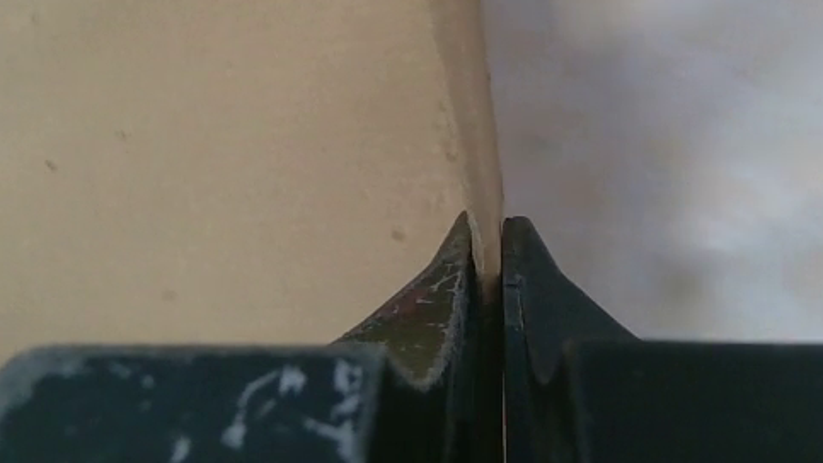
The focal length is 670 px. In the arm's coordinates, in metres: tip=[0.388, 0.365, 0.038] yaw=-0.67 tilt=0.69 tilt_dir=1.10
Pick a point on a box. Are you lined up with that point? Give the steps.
Box: pixel (222, 131)
Spot straight below the gripper: (502, 212)
Gap right in the image ≈ -0.070 m
Gap up in the image ≈ 0.019 m
Image right, in the arm's axes = (cos(yaw), sin(yaw)) = (cos(-0.67), sin(-0.67)) = (0.784, -0.621)
Image up, in the arm's axes = (-sin(yaw), cos(yaw)) = (0.621, 0.784)
Move = gap right * image right + gap up * image up = -0.070 * (0.784, -0.621) + 0.019 * (0.621, 0.784) = (-0.043, 0.058) m
New position = tip + move = (0.388, 0.365) + (-0.043, 0.058) = (0.345, 0.423) m
Length of the move = sqrt((-0.043)^2 + 0.058^2) = 0.072 m
Lined up (within 0.02 m)? 0.072 >= 0.02, so no
